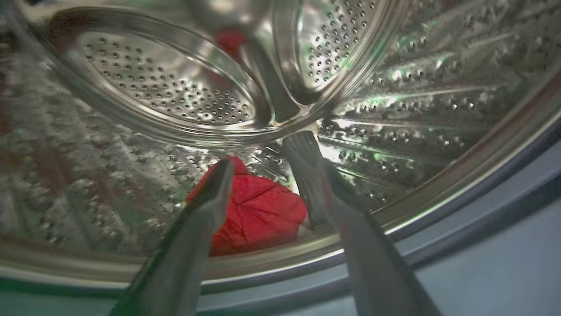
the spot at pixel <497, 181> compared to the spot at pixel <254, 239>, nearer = The spot at pixel <497, 181>
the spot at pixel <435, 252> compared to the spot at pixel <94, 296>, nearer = The spot at pixel <94, 296>
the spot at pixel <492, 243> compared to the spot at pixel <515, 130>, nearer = The spot at pixel <492, 243>
